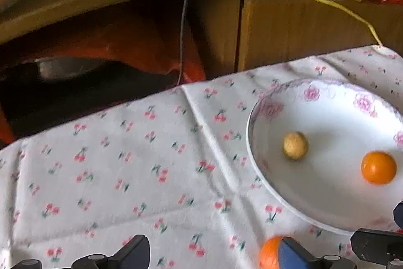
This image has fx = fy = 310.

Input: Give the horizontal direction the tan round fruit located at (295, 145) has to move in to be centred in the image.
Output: left
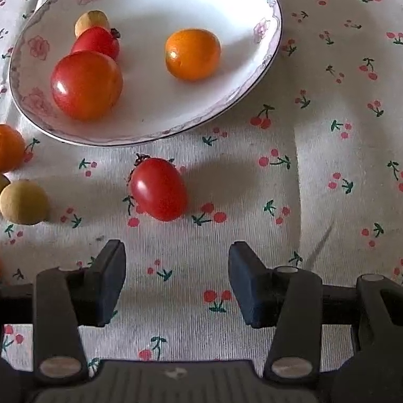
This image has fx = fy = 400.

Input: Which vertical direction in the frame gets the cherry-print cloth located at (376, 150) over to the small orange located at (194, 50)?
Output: up
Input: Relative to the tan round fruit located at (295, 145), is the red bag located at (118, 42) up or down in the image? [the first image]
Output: up
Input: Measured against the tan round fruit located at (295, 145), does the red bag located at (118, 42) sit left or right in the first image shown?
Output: left
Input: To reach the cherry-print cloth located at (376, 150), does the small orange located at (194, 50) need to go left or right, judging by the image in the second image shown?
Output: right
